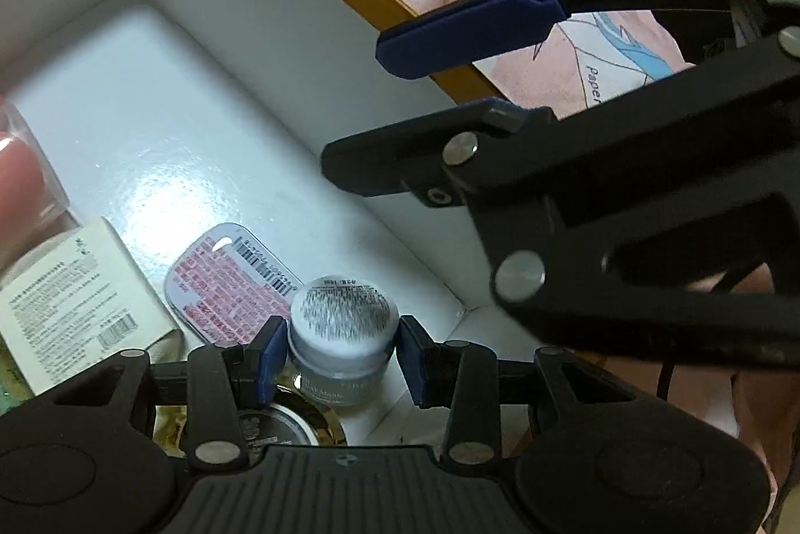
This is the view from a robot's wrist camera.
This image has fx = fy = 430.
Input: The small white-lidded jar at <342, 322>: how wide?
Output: 3.5 centimetres
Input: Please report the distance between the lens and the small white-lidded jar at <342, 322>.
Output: 14.1 centimetres
